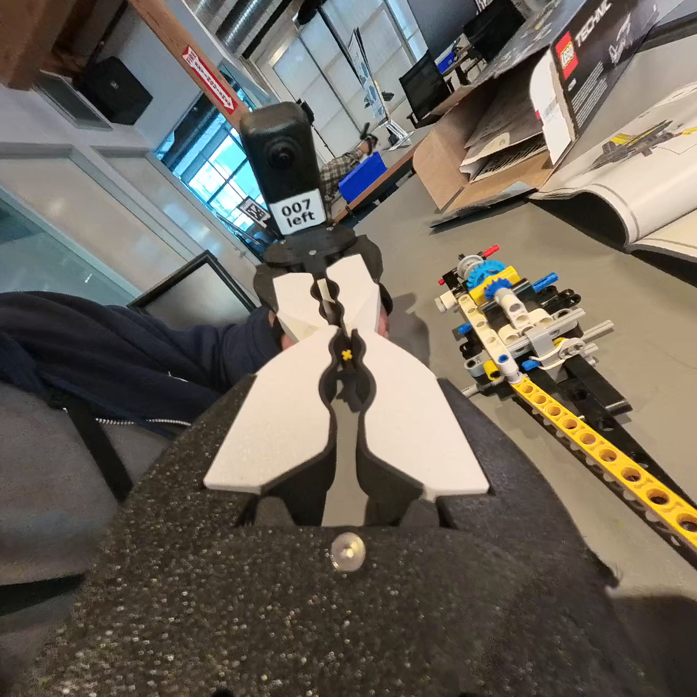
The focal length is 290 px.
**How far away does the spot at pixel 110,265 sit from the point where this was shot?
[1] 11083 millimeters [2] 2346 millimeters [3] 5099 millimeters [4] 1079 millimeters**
2

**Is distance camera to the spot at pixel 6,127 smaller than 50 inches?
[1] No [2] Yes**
1

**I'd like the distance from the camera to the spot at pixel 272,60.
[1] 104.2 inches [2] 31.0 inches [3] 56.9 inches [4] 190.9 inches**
4

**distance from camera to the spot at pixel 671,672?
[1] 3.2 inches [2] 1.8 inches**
1

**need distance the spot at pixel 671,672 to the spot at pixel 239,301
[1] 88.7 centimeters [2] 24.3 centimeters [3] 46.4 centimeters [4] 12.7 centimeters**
1

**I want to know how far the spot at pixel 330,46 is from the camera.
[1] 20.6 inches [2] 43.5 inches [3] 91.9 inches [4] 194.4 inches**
4

